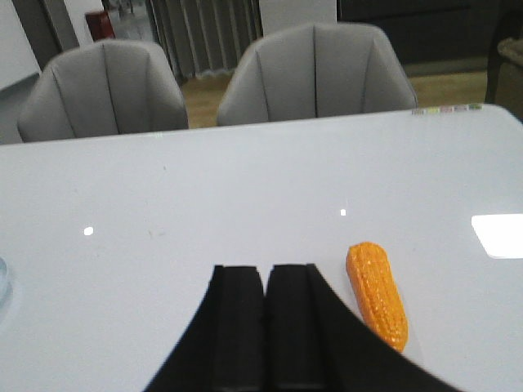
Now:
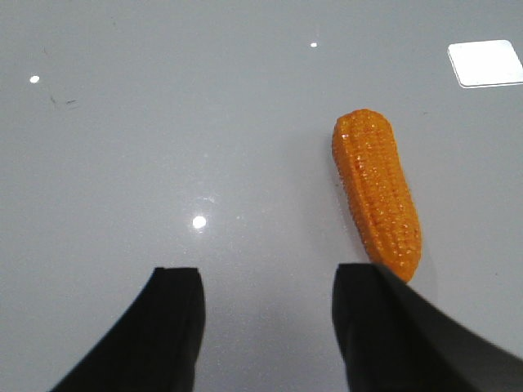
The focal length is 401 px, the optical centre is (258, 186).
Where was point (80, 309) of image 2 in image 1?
hidden
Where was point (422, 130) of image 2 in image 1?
[411, 260]
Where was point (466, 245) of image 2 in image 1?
[443, 337]
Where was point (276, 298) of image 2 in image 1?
hidden
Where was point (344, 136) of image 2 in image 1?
[353, 258]
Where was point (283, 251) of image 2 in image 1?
hidden
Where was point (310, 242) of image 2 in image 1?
hidden
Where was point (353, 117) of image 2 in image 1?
[359, 246]
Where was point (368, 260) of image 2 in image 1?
hidden
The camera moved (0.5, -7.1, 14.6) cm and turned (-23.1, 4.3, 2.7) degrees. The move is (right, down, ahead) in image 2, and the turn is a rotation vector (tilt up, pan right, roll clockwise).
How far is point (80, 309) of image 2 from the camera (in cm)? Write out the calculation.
Match in image 1: hidden, so can't triangulate
Estimated depth ≈ 29.0 cm
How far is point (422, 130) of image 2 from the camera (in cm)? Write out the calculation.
Match in image 1: (411, 260)
Lens distortion: small
Without the rotation = (411, 260) rotated by (23.1, -4.3, -2.7) degrees = (378, 90)
Parallax in x = 378 − 422 = -44 px
Pixels from centre = 378 − 258 = 120 px
Depth = (focal length × move right − pixels from centre × move ahead) ÷ parallax = (401 × 0.5 − 120 × 14.6) ÷ (-44) = (200.5 − 1752) ÷ (-44) = -1551.5 ÷ (-44) = 35.3 cm
